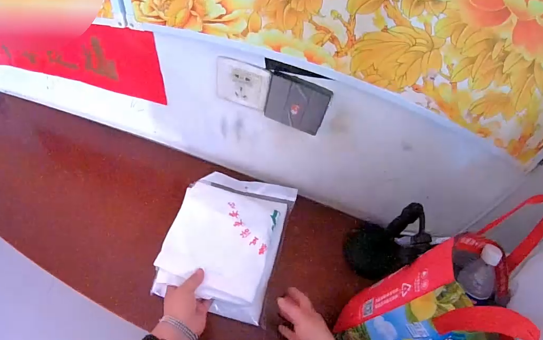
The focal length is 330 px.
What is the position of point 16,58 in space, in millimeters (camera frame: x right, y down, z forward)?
(-613, -300, 585)

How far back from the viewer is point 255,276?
1.677ft

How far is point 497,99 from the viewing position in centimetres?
31.2

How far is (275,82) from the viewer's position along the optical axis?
0.446 metres

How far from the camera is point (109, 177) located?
2.380 ft

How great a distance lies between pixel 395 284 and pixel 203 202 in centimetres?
35.3

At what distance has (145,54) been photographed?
0.479 m

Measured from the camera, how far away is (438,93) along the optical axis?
35.0cm

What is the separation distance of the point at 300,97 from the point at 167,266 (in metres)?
0.333

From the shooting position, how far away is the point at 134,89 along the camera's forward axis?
561 mm

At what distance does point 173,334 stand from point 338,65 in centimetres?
40.9

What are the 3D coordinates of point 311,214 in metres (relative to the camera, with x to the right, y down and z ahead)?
(0.084, 0.091, 0.662)

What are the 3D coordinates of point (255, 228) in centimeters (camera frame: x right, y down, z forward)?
(-2.8, 10.0, 55.3)

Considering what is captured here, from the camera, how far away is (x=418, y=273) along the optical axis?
0.363 m

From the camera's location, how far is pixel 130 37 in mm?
451

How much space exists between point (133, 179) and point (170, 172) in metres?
0.095
